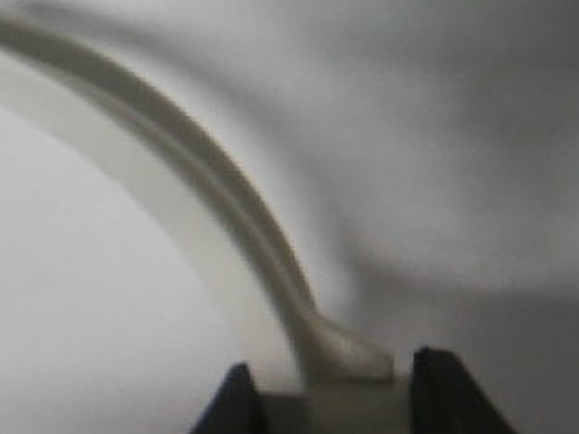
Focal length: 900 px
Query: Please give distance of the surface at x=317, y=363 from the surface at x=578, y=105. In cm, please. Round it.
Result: 6 centimetres
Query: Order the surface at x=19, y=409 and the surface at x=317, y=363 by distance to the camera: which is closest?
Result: the surface at x=317, y=363
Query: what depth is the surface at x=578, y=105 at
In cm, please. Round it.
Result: 14 centimetres
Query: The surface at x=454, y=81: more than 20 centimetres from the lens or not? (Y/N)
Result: N
